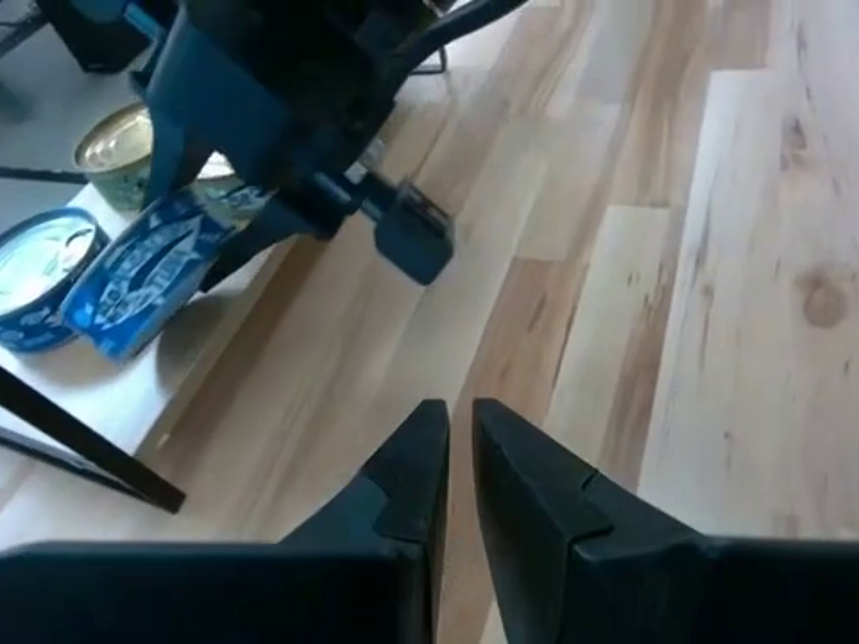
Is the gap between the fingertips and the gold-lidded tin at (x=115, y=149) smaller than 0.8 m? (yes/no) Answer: Yes
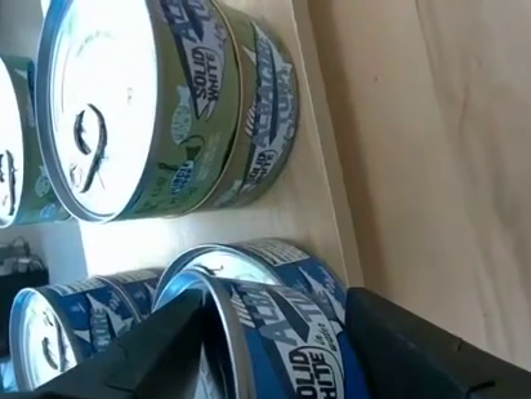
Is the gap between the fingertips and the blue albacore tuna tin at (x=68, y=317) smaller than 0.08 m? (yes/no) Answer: No
